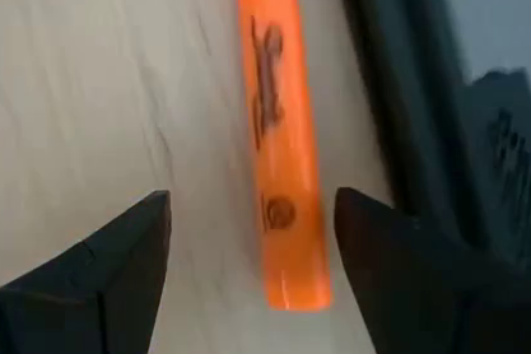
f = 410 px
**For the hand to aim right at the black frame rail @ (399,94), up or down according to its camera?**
Up

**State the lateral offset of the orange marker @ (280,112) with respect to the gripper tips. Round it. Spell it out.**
One centimetre right

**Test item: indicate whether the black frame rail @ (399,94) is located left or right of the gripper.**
Right

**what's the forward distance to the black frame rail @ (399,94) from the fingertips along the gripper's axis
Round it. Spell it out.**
Two centimetres

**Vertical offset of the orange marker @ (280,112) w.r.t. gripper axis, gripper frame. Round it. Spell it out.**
Two centimetres up

